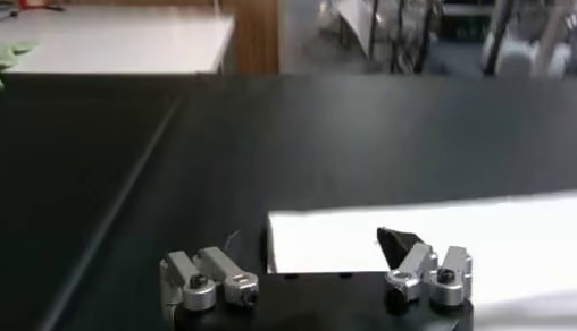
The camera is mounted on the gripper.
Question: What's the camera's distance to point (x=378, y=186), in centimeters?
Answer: 38.5 cm.

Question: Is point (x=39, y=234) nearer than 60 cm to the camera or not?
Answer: Yes.

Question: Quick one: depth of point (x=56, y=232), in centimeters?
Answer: 33.0 cm.

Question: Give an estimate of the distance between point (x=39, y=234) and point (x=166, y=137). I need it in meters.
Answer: 0.177 m.

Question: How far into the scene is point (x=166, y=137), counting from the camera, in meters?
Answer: 0.463 m.

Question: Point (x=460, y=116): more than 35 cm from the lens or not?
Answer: Yes.

